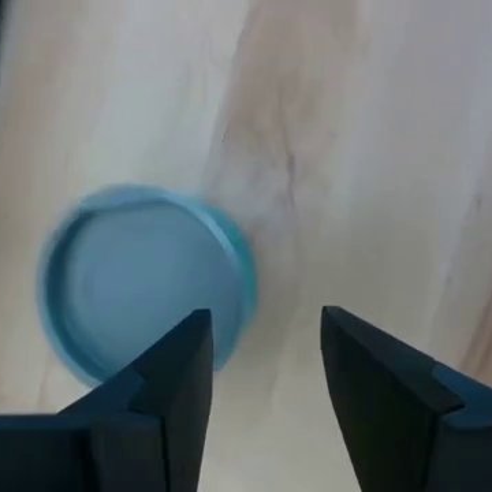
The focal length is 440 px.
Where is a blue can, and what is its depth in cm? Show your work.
Location: (145, 293)
Edge pixels: (40, 295), (254, 267)
Size in pixels = √((254 − 40)² + (295 − 267)²) = 216 px
True size ≈ 7.1 cm
Depth = focal length × true size / size in pixels = 440 × 7.1 / 216 = 14.5 cm
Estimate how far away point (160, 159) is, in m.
0.163
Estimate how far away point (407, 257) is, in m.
0.146
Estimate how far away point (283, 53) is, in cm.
15.3
